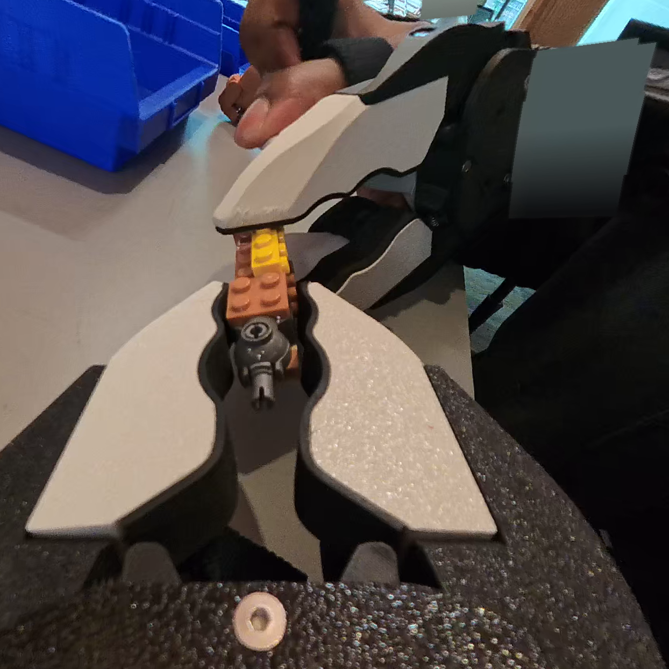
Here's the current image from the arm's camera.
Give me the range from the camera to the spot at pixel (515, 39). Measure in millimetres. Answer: 174 mm
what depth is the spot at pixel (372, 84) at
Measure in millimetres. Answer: 134 mm
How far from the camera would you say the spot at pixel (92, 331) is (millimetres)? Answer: 204 mm
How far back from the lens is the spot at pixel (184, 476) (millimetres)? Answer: 66 mm
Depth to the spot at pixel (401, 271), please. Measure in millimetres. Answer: 191 mm
